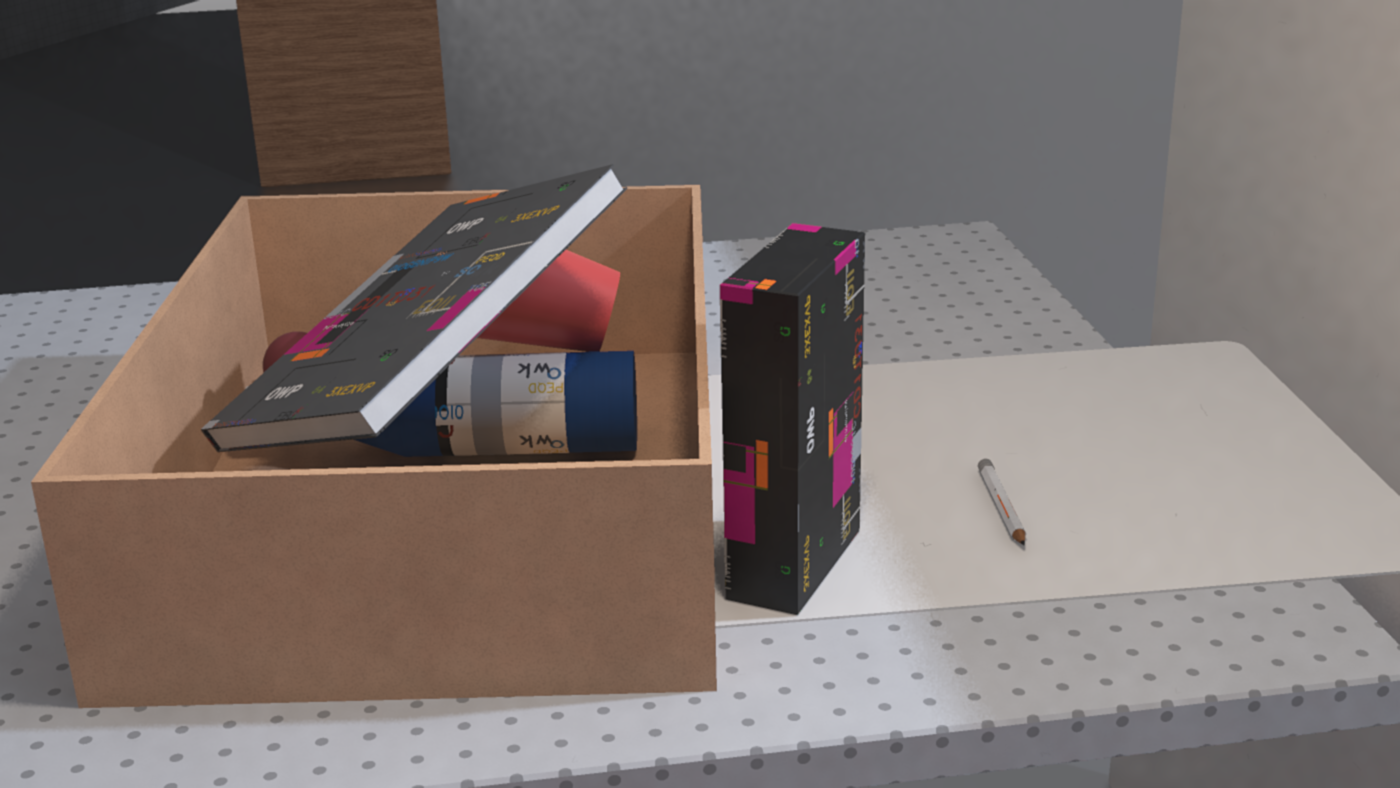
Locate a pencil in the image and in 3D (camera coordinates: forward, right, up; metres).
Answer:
(1002,500), at (0.945, 0.168, -0.059)

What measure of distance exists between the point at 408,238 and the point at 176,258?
2.147 m

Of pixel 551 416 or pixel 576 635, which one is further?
pixel 551 416

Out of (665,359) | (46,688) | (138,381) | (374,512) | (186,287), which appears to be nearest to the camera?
(374,512)

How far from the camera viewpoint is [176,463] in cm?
94.4

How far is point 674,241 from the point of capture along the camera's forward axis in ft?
3.691

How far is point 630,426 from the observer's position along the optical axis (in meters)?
0.993

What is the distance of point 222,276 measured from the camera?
3.431 ft

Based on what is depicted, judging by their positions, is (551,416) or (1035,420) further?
(1035,420)

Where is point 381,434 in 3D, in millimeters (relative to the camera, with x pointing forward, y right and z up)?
(998, -186, -24)

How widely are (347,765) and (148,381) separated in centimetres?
26.0

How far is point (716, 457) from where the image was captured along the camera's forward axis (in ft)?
3.341

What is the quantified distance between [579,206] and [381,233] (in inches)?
10.25

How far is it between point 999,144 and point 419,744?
3066 millimetres

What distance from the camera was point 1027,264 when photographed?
1.306 meters

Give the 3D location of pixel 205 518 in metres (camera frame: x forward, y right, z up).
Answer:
(0.760, -0.220, -0.055)

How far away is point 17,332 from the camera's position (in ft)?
4.027

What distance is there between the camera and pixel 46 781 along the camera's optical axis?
751 mm

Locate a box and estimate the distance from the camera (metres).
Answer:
(791, 413), 0.811 metres
